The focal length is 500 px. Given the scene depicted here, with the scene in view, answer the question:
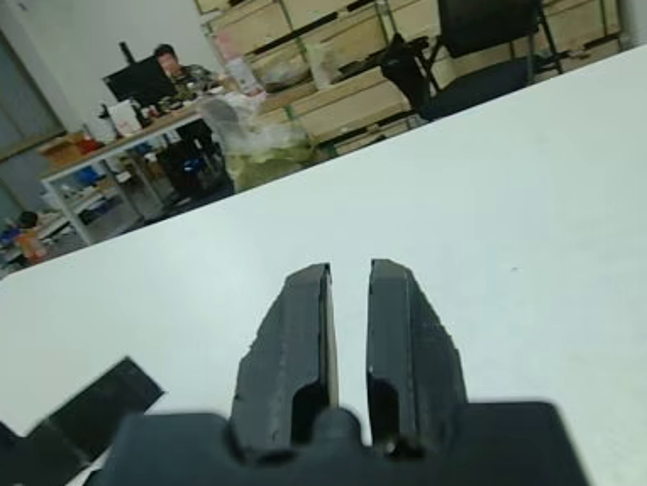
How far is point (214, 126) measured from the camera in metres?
2.409

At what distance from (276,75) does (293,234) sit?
7.604 ft

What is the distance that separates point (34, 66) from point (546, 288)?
5.133 meters

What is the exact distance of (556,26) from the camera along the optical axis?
2.254 metres

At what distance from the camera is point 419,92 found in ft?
6.975

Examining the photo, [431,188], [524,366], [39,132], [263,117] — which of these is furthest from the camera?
[39,132]

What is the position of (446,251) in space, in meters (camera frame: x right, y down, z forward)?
(0.087, 0.006, 0.352)

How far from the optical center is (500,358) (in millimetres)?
240

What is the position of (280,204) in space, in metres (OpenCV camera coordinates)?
(-0.051, -0.046, 0.614)

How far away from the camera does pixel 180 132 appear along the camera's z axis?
11.161 feet

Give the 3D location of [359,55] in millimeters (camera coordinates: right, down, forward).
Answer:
(180, -903, 2537)

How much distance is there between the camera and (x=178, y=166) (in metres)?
3.385

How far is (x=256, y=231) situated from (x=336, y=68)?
215.6cm

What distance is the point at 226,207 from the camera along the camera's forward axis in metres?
0.697

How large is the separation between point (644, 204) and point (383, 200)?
0.232m

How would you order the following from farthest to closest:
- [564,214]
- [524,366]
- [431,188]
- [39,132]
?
1. [39,132]
2. [431,188]
3. [564,214]
4. [524,366]

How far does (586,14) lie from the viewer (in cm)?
220.5

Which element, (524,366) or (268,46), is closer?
(524,366)

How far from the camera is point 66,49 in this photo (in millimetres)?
4354

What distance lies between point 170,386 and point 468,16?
2127 mm

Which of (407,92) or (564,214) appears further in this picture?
(407,92)

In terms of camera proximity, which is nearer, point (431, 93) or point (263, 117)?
point (431, 93)

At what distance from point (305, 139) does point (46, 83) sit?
126.70 inches
